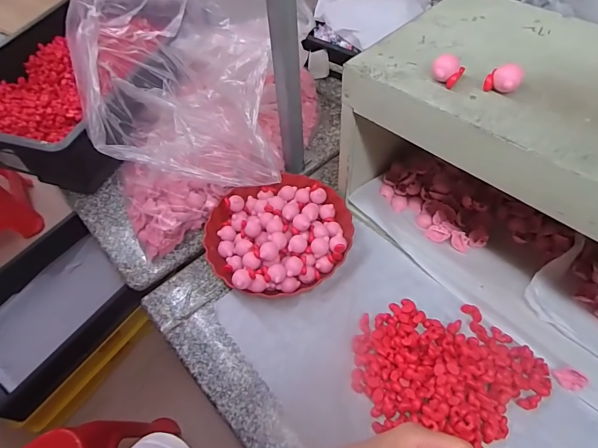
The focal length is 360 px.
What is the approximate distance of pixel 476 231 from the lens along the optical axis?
0.612 m

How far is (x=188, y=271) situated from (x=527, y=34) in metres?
0.617

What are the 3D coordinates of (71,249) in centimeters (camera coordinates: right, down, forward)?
(-85.5, 9.6, 136.0)

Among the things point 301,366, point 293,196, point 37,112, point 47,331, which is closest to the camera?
point 301,366

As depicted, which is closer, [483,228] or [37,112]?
[483,228]

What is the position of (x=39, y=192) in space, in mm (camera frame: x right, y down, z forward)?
(-1286, -158, 1792)

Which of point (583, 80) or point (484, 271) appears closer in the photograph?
point (583, 80)

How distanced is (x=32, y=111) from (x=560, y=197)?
0.977m

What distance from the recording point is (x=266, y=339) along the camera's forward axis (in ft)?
1.809

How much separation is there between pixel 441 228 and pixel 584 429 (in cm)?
31.9

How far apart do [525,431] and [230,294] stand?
1.472ft

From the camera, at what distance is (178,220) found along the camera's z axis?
2.094ft

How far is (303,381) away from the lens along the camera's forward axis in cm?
51.3

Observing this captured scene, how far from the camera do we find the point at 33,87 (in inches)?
36.25

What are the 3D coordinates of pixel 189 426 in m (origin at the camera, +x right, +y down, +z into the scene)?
(-0.366, 0.680, 1.215)

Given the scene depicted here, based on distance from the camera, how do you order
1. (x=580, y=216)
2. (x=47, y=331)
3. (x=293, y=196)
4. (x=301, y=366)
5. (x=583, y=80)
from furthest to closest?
(x=47, y=331) > (x=293, y=196) > (x=301, y=366) > (x=583, y=80) > (x=580, y=216)

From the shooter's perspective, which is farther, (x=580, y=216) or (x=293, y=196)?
(x=293, y=196)

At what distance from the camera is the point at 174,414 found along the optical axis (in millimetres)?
1233

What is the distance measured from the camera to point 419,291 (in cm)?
58.5

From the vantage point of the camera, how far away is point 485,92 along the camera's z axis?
0.409 metres

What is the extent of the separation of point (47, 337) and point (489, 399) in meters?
1.288

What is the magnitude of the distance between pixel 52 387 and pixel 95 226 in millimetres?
673

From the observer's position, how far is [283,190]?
684 millimetres
